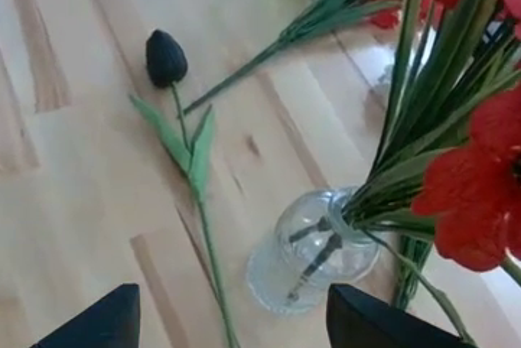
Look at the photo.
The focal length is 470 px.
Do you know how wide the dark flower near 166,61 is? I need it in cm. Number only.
3.2
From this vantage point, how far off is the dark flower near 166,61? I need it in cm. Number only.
39.3
